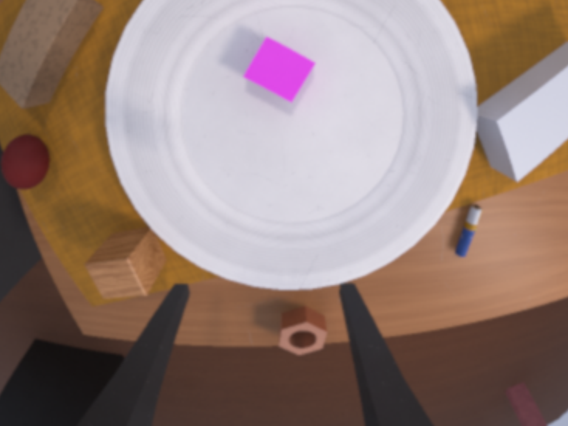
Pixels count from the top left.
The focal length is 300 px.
Question: whats the distance gripper tips -> the ball at (25, 161)
A) 10.0 cm
B) 36.0 cm
C) 18.9 cm
D) 68.3 cm
Answer: C

Question: how should u move the fingers to reach the box at (44, 39) (side, height, depth)
A) 14.0 cm left; 13.4 cm up; 5.6 cm forward
B) 14.0 cm right; 13.4 cm down; 5.6 cm forward
C) 14.0 cm left; 13.4 cm down; 5.6 cm forward
D) 14.0 cm right; 13.4 cm up; 5.6 cm forward
Answer: A

Question: I'd like to know the vertical offset, gripper frame, from my fingers' line to the plate at (311, 154).
A) 3.8 cm down
B) 3.8 cm up
Answer: B

